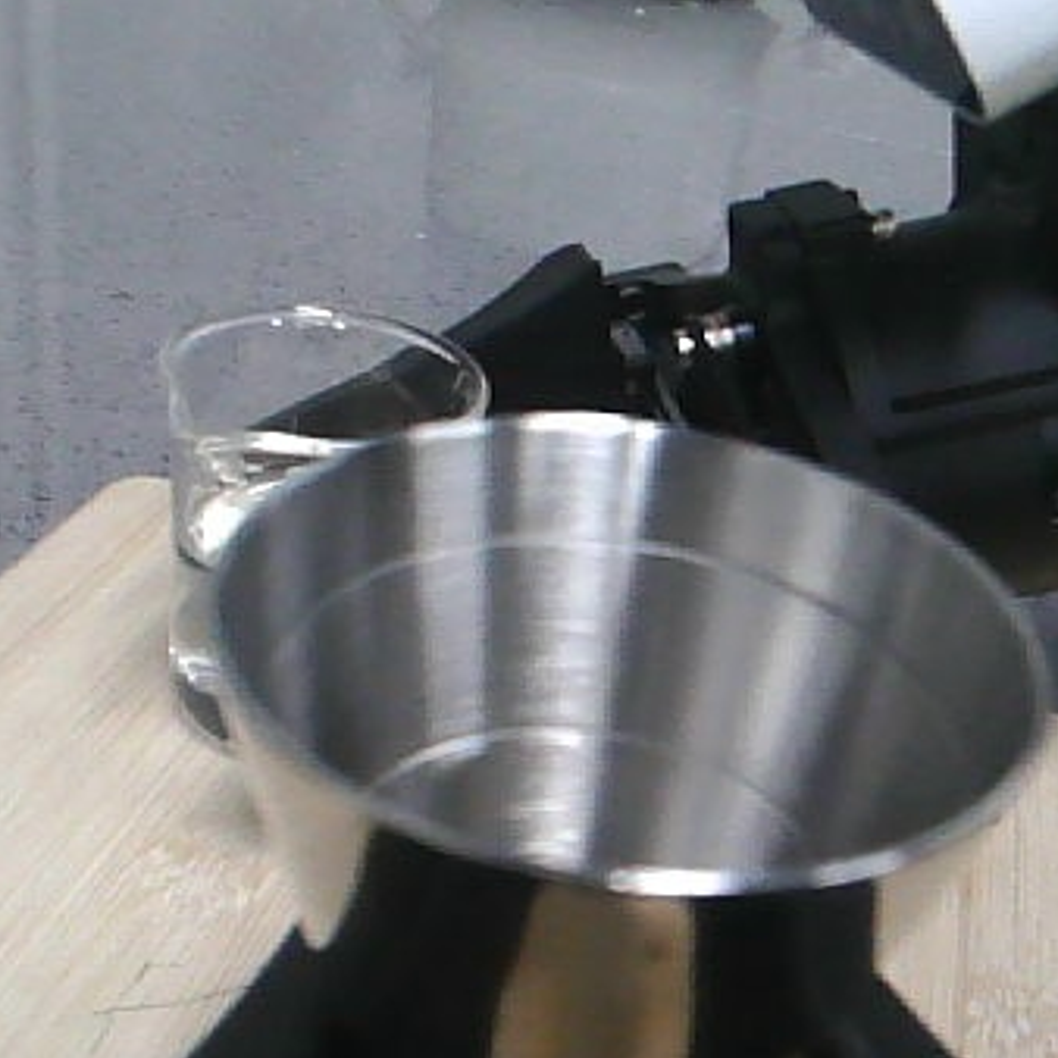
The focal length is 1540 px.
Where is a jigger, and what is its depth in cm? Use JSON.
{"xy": [615, 708], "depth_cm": 11.5}
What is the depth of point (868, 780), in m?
0.101
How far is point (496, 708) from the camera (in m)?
0.114
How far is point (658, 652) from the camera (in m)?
0.112
